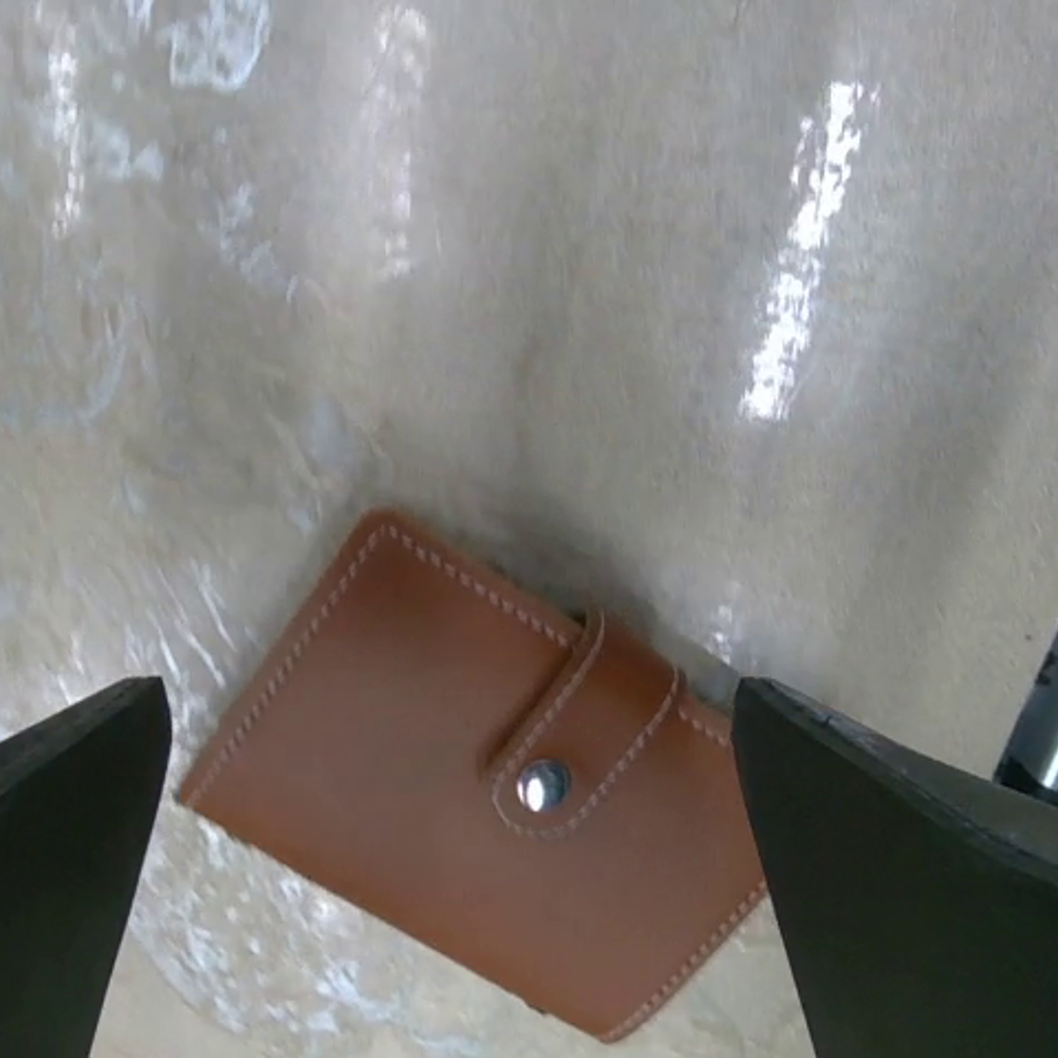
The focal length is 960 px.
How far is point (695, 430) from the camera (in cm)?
17.2
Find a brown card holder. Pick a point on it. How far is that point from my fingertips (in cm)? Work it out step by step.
Where the fingertips would meet: pixel (450, 712), depth ~ 14.8 cm
Brown card holder: pixel (435, 693), depth ~ 17.0 cm
Ahead = object depth - fingertip depth = 17.0 - 14.8 = 2.2 cm
Right of the fingertips ~ -0.3 cm
Down from the fingertips ~ 0.0 cm
Total distance = sqrt(ahead**2 + right**2 + down**2) = sqrt(2.2**2 + (-0.3)**2 + 0.0**2) = 2.2 cm
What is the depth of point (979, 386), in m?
0.168
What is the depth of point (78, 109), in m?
0.157
